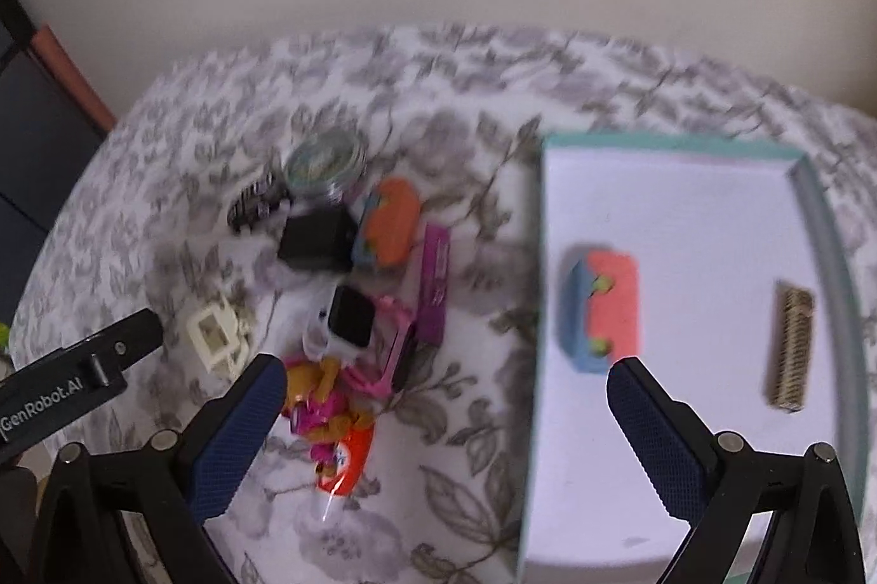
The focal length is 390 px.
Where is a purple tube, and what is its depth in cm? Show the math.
Position in the image: (431, 313)
Edges: (429, 343), (438, 224)
Size in pixels = √((438 − 429)² + (343 − 224)²) = 119 px
True size ≈ 7.8 cm
Depth = focal length × true size ÷ size in pixels = 390 × 7.8 ÷ 119 = 25.6 cm
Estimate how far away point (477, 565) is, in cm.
16.4
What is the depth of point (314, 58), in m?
0.441
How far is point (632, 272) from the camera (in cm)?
20.7
